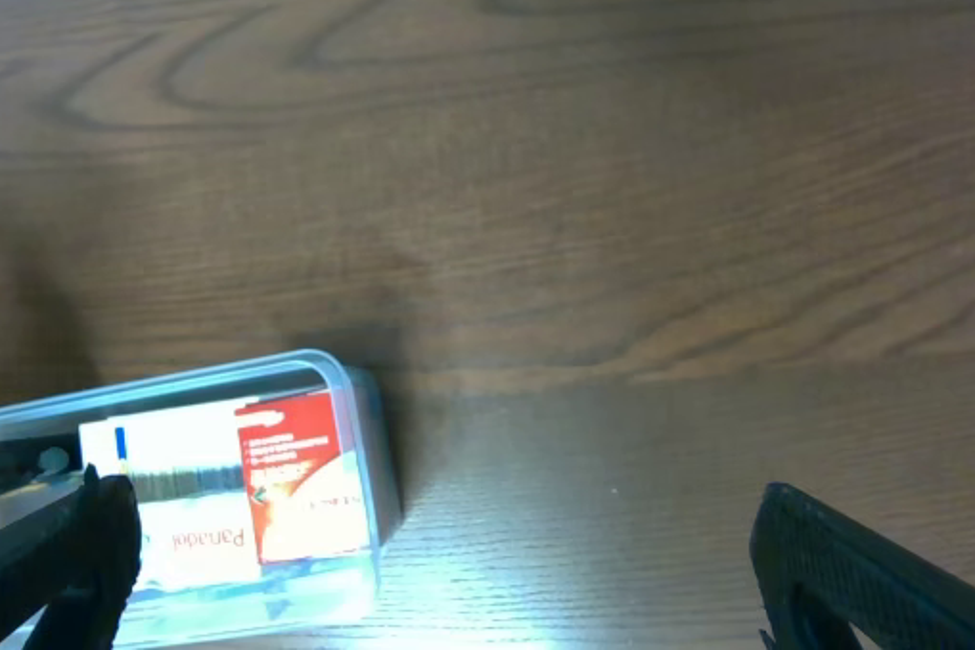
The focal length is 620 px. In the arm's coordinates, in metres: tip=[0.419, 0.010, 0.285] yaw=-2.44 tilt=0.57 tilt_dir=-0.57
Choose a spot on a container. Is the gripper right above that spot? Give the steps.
Container: at (299, 591)
Going straight down, the gripper lands at: (536, 410)
Error right in the image ≈ -0.131 m
Error up in the image ≈ -0.100 m
Image right, in the arm's axes = (cos(yaw), sin(yaw)) = (cos(-2.44), sin(-2.44)) = (-0.764, -0.645)
Image up, in the arm's axes = (-sin(yaw), cos(yaw)) = (0.645, -0.764)
Move = error right * image right + error up * image up = -0.131 * (-0.764, -0.645) + (-0.100) * (0.645, -0.764) = (0.036, 0.161) m
New position = tip + move = (0.419, 0.010) + (0.036, 0.161) = (0.455, 0.171) m
Distance to move = sqrt(0.036^2 + 0.161^2) = 0.165 m
Lined up (within 0.02 m)? 0.165 >= 0.02, so no
